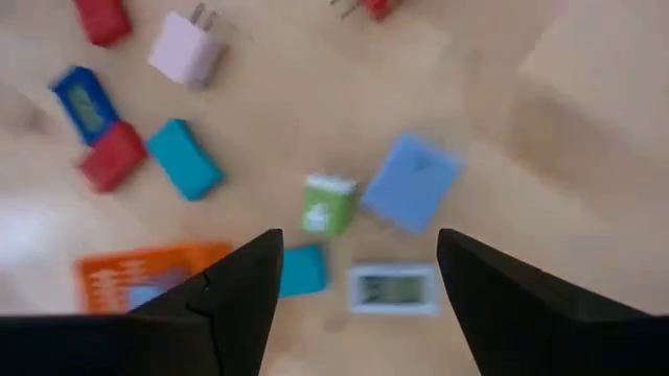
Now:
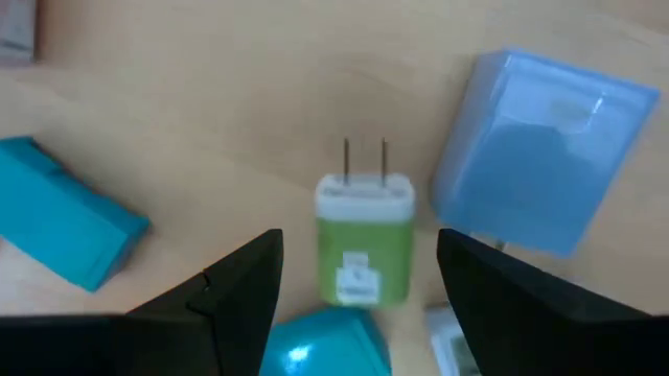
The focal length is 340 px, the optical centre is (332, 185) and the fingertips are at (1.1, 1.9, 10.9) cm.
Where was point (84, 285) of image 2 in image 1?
[187, 196]
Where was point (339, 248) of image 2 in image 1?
[311, 201]
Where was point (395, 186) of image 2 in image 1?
[346, 180]
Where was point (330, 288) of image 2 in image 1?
[303, 220]
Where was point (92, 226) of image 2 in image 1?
[201, 167]
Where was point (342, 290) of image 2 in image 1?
[309, 222]
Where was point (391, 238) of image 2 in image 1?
[337, 199]
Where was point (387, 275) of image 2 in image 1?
[333, 216]
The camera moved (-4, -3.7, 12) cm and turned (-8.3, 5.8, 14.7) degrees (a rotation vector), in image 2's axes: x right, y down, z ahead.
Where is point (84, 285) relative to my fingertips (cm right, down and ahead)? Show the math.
Match in image 1: (187, 196)
Lens distortion: small
Without the rotation = (187, 196) rotated by (8.3, -5.8, -14.7) degrees = (147, 189)
Shift in y = 189 − 285 = -96 px
Pixels from centre = 189 − 185 = 4 px
Depth = (focal length × move down − pixels from centre × move ahead) / shift = (340 × (-3.7) − 4 × 12) / (-96) = (-1258 − 48) / (-96) = -1306 / (-96) = 13.6 cm
Right of the camera ≈ -10.1 cm
Down from the camera ≈ 4.0 cm
Offset = (right, down, depth) − fingertips = (-10.1, 4.0, 13.6) − (1.1, 1.9, 10.9) = (-11.2, 2.1, 2.7) cm
Would closing now pinch that exact spot? no
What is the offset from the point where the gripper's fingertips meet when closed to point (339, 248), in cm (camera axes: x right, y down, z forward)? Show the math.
Match in image 1: (311, 201)
Lens distortion: small
Without the rotation = (311, 201) rotated by (8.3, -5.8, -14.7) degrees = (275, 161)
Shift in y = 161 − 248 = -87 px
Pixels from centre = 161 − 185 = -24 px
Depth = (focal length × move down − pixels from centre × move ahead) / shift = (340 × (-3.7) − (-24) × 12) / (-87) = (-1258 − (-288)) / (-87) = -970 / (-87) = 11.1 cm
Right of the camera = (x − centre x) × depth / focal length = (339 − 332) × 11.1 / 340 = 0.2 cm
Down from the camera = (y − centre y) × depth / focal length = (248 − 185) × 11.1 / 340 = 2.1 cm
Offset = (right, down, depth) − fingertips = (0.2, 2.1, 11.1) − (1.1, 1.9, 10.9) = (-0.9, 0.2, 0.2) cm
Would closing now pinch that exact spot? yes
